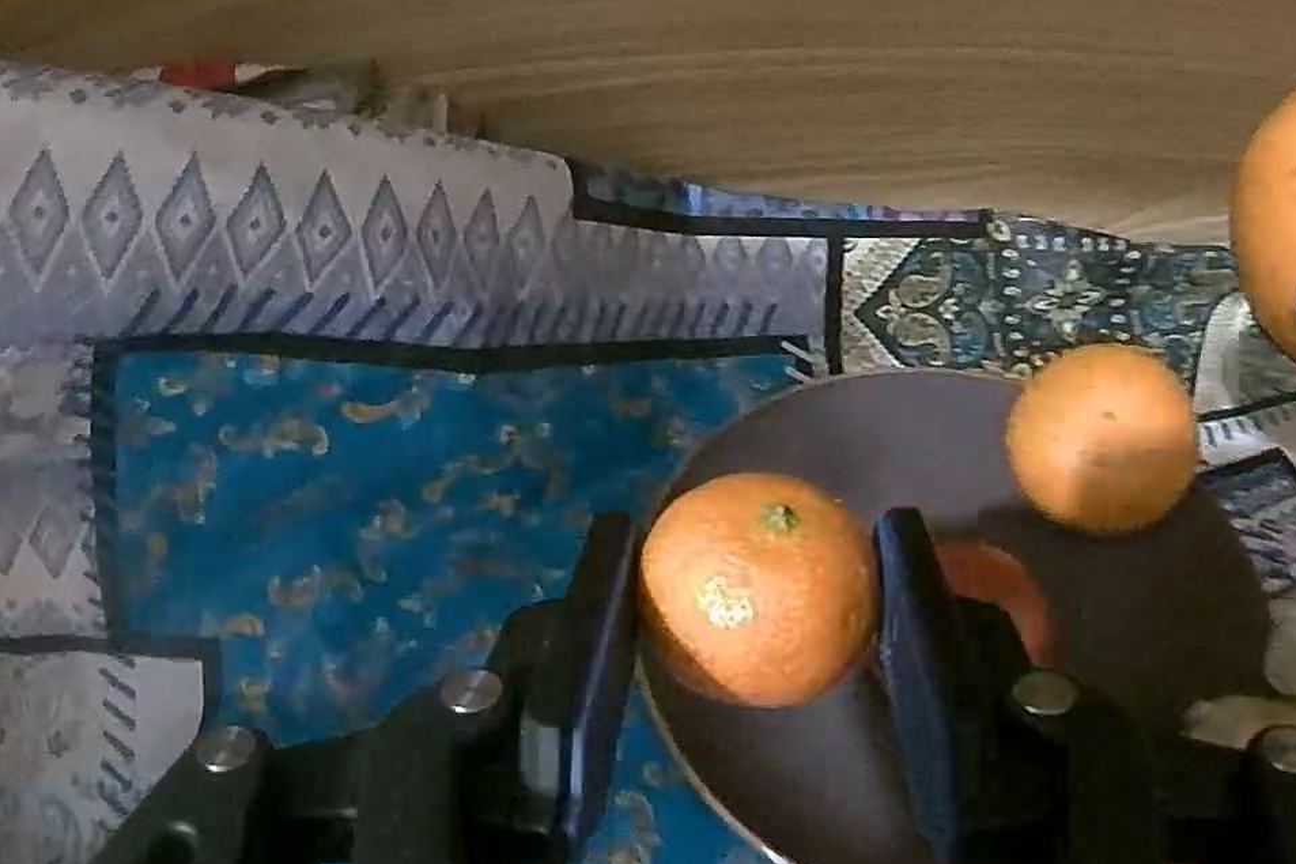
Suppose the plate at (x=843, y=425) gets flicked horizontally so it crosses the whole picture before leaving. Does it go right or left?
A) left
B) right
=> A) left
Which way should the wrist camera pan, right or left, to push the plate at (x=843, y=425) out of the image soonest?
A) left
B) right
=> A) left
